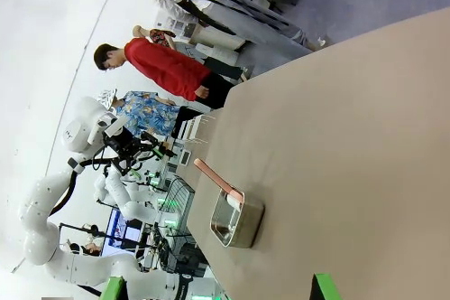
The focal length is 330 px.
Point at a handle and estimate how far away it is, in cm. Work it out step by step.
Location: (198, 163)
Opposite edges: (195, 159), (243, 201)
Span in pixels = √((243 − 195)² + (201 − 159)²) = 64 px
Actual span ≈ 14.6 cm
Distance = focal length × actual span / span in pixels = 330 × 14.6 / 64 = 75.3 cm
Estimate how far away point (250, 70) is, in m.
4.279
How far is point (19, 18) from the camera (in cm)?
371.6
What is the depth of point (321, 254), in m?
0.479
